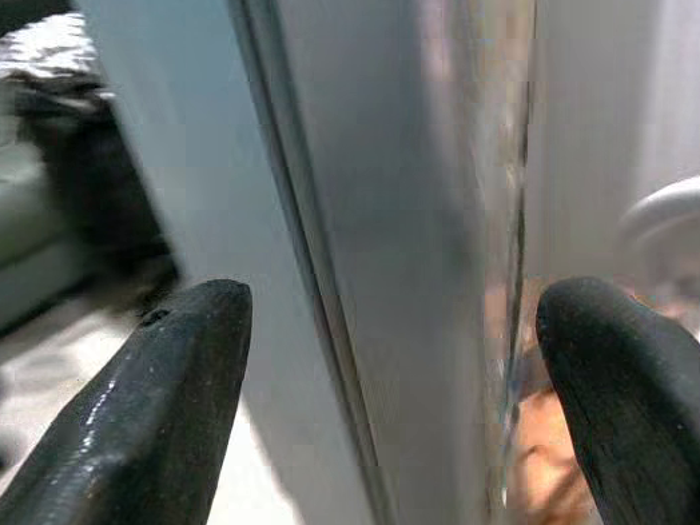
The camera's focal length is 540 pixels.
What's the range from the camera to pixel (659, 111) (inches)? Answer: 32.6
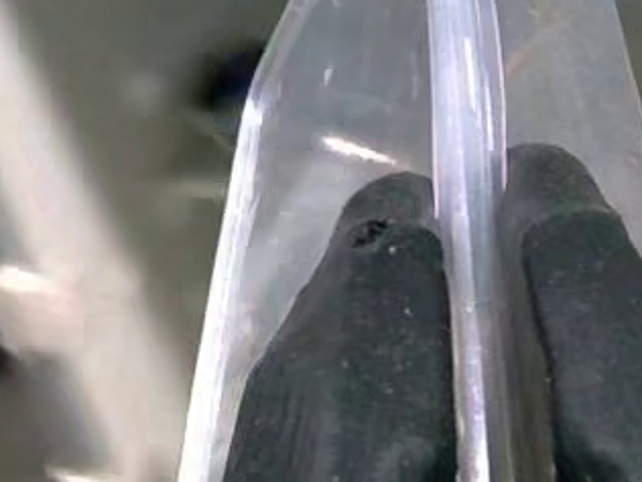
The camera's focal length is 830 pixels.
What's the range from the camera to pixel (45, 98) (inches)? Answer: 13.1
